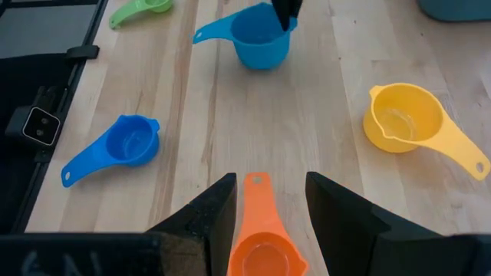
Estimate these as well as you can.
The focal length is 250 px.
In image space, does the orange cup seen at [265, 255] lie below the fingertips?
yes
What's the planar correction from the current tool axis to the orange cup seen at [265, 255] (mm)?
9mm right / 154mm down
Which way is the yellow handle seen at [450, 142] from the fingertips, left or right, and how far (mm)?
207mm right
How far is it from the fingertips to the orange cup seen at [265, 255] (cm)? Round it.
19cm
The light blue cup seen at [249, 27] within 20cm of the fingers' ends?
no
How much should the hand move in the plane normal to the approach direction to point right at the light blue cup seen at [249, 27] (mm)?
7mm left / 81mm up
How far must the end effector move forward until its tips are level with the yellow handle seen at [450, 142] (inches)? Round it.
6in
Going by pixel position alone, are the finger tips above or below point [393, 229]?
above
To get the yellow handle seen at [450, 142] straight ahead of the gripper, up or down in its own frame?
down
